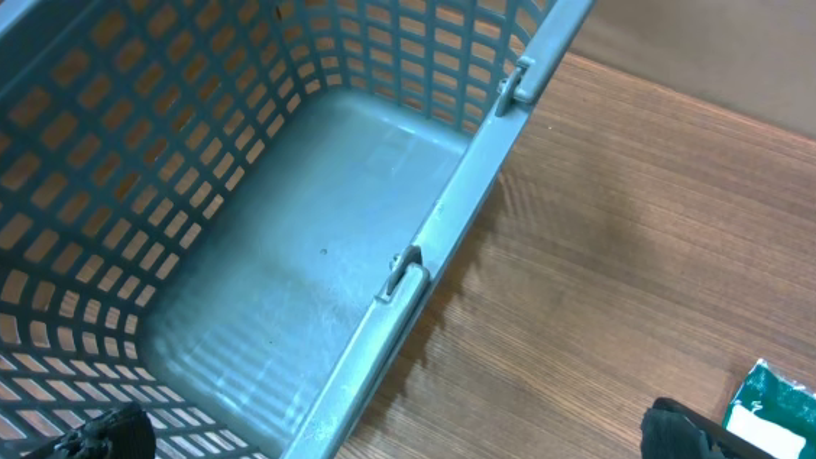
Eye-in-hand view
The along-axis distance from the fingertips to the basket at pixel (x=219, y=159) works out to 37 centimeters.
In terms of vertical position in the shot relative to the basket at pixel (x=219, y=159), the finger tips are further down.
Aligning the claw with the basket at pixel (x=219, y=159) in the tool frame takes 17 centimeters left and 4 centimeters down.
